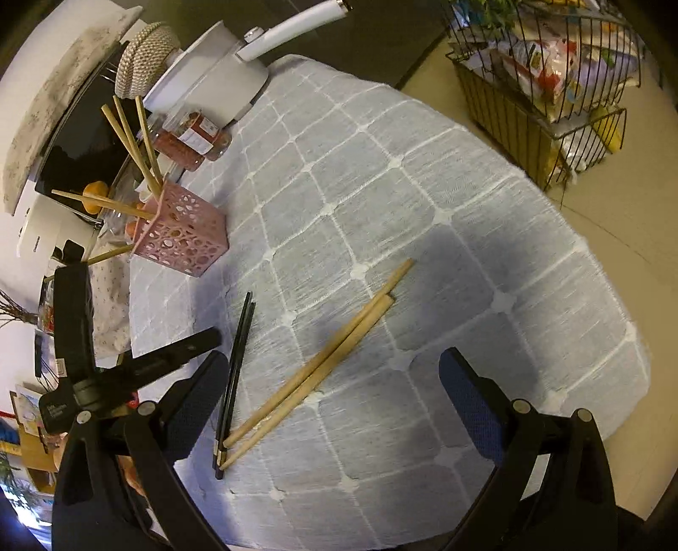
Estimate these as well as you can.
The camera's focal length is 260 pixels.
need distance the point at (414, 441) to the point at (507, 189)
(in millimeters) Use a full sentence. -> In the real scene, the point at (414, 441) and the point at (507, 189) are separated by 181 mm, point to point.
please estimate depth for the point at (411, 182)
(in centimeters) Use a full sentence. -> The distance from the camera to the point at (411, 182) is 18.9 cm.
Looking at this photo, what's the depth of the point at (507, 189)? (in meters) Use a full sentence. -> In this image, the depth of the point at (507, 189) is roughly 0.147 m.
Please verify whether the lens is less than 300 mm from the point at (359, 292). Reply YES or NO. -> YES
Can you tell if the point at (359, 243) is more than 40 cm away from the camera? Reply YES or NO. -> NO
